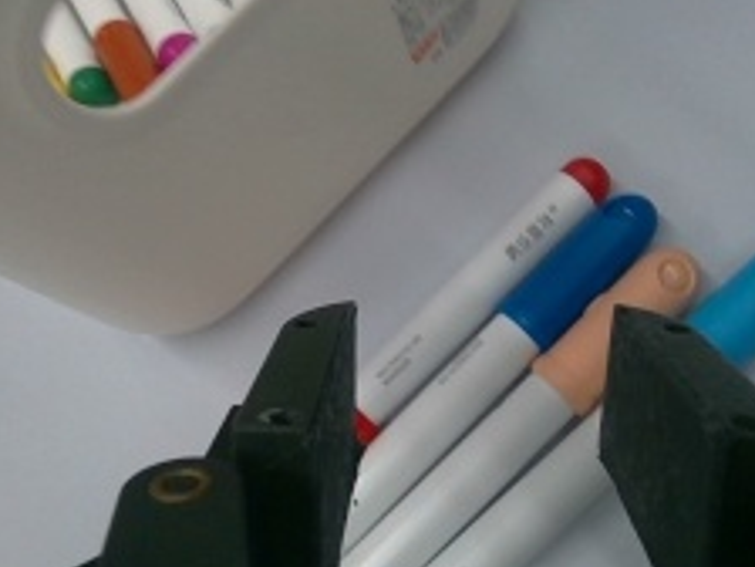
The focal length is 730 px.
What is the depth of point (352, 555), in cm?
17.2
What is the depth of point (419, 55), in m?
0.188
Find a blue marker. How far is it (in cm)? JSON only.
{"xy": [608, 241], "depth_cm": 18.0}
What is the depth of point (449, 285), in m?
0.188
